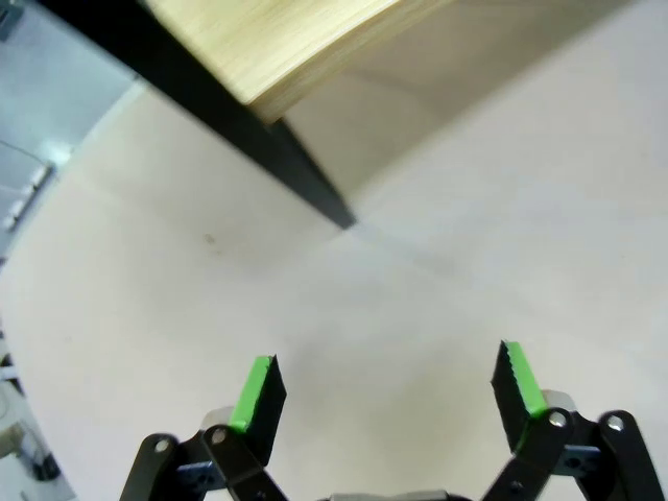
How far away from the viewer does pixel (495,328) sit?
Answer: 22.6 cm
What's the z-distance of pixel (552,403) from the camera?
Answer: 9.5 cm
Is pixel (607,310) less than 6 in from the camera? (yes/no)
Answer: no
